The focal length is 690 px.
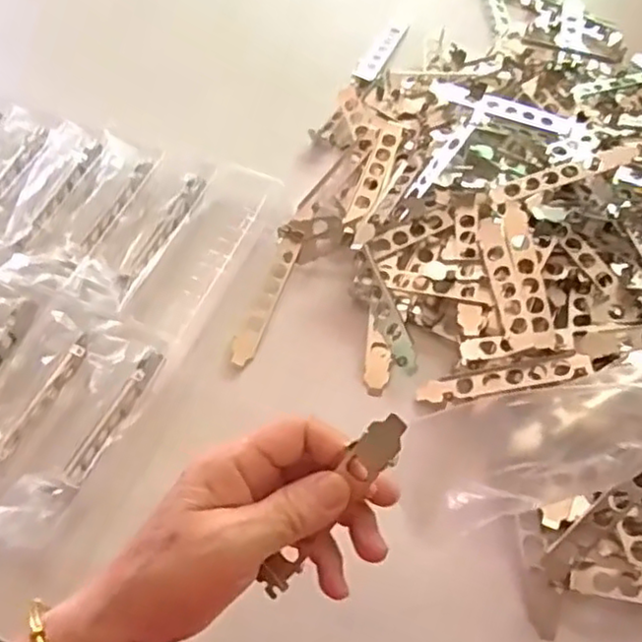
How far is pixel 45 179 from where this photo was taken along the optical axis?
1.926 feet

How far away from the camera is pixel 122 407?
1.607 ft

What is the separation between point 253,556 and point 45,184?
40.6cm

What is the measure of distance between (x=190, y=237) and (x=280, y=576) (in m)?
0.315

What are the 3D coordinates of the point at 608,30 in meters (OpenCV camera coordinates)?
(0.275, -0.278, 0.669)

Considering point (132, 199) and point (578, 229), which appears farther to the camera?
point (132, 199)

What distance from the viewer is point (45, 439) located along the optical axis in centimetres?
47.0

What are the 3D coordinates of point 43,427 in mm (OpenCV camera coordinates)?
(-193, 75, 479)

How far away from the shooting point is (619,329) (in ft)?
1.563

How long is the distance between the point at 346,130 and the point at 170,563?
439 millimetres

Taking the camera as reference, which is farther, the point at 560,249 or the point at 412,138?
the point at 412,138

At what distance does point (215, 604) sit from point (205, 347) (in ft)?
0.777

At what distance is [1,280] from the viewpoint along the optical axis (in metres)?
0.517

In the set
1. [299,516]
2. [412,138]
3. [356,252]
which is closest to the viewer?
[299,516]

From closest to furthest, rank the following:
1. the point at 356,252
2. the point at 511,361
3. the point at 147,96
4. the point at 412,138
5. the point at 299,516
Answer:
the point at 299,516 → the point at 511,361 → the point at 356,252 → the point at 412,138 → the point at 147,96

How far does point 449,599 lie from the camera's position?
42.2cm

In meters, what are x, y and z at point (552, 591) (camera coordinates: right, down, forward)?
(0.144, 0.168, 0.420)

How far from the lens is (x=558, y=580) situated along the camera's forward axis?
0.422m

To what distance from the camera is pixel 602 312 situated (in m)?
0.494

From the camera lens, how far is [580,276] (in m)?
0.506

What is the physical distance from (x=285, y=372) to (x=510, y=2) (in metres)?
0.478

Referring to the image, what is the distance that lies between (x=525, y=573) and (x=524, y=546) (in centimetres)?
1.7

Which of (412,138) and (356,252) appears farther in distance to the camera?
(412,138)
